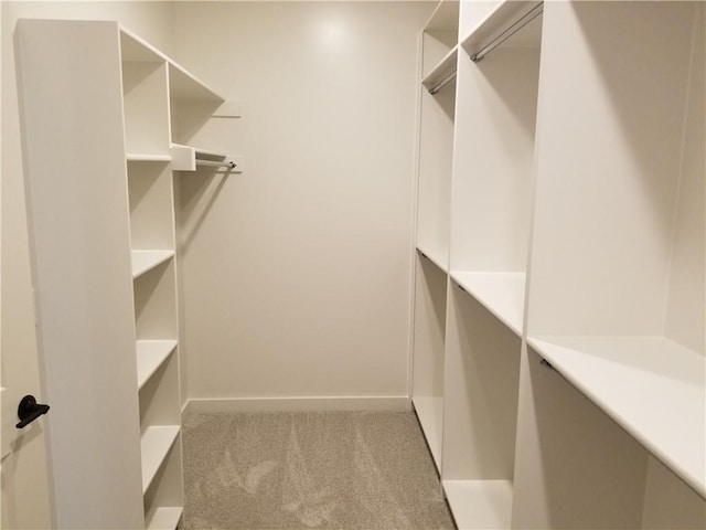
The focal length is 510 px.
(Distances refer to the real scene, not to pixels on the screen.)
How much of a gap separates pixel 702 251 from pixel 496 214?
0.92 meters

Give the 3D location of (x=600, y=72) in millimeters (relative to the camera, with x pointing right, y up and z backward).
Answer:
(616, 479, -1267)

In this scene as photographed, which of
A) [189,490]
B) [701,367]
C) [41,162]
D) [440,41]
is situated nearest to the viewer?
[701,367]

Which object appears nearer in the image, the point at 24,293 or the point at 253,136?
the point at 24,293

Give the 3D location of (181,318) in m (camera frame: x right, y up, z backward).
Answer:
(-1.03, -0.32, -3.07)

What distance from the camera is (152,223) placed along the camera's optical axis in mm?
1913

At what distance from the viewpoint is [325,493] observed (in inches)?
94.3

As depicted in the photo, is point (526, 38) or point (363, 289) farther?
point (363, 289)

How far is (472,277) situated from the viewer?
207cm

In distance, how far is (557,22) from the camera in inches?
49.2

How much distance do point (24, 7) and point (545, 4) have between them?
142 cm

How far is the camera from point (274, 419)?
3117 mm

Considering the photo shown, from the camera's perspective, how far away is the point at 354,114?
2965mm

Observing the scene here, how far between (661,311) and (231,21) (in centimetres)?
259

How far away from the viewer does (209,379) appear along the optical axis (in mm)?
3191

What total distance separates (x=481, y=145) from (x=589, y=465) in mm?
1237

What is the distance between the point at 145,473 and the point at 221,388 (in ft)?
4.71

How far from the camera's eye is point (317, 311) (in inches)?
124

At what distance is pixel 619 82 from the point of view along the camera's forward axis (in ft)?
4.17

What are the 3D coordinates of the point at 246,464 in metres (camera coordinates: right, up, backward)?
(-0.55, -1.02, -2.62)

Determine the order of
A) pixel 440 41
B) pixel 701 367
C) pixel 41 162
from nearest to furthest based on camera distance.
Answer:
1. pixel 701 367
2. pixel 41 162
3. pixel 440 41

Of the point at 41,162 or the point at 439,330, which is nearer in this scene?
the point at 41,162

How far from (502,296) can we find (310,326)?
1.61 metres
